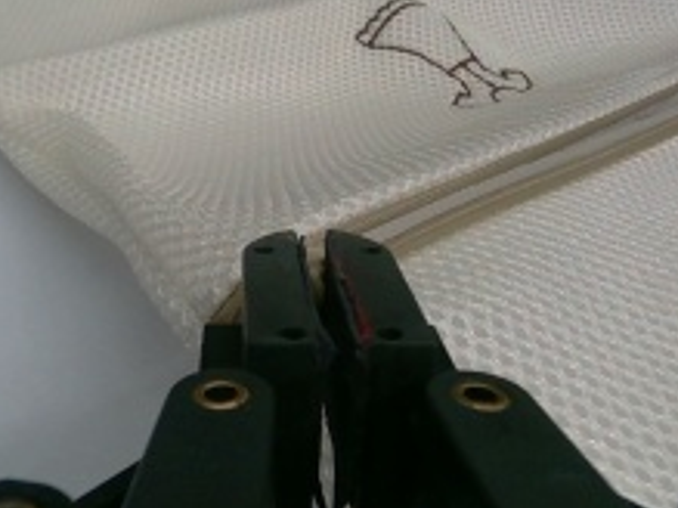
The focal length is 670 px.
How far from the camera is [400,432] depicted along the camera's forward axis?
0.082 metres

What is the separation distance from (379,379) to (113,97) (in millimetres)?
195

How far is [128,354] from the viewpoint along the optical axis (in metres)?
0.204

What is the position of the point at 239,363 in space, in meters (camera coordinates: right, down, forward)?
(-0.013, 0.014, 0.087)

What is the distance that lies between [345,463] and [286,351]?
1.8 cm

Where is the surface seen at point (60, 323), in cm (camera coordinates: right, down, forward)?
(-8.8, 2.2, 20.3)

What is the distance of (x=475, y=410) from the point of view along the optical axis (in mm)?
73

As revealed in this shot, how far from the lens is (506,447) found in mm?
68

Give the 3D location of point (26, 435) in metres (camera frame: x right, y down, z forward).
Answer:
(-0.088, 0.051, 0.179)

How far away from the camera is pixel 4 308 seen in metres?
0.199

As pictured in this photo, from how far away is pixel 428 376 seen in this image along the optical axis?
8.2cm

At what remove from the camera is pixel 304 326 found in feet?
0.279

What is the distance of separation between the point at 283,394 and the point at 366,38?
24.9 cm

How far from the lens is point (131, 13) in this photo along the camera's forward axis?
30.3 centimetres

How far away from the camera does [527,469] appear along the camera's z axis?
65 mm
